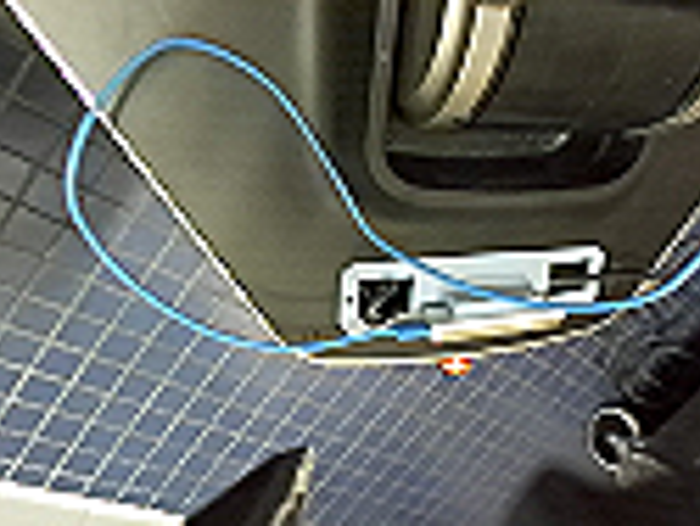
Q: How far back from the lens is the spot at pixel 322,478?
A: The spot at pixel 322,478 sits about 35.7 inches away.
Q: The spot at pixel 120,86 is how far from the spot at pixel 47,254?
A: It's about 16.7 inches.
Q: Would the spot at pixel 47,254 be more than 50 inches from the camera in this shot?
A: No
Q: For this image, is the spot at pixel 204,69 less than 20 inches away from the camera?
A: Yes
